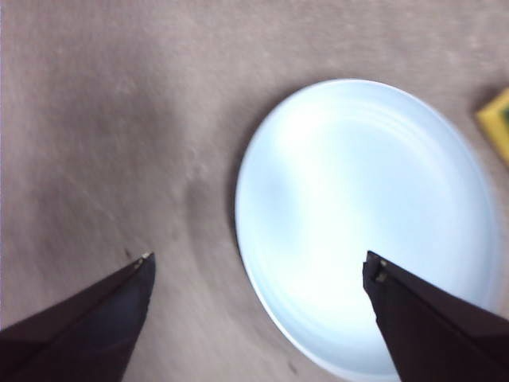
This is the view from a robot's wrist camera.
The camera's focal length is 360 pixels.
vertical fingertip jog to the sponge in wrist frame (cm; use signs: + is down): -2.3
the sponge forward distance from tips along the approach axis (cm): 20.5
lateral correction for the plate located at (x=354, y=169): right
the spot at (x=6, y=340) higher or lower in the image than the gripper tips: lower
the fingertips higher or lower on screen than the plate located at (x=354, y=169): lower
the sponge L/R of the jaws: right
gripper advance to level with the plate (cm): 14.6
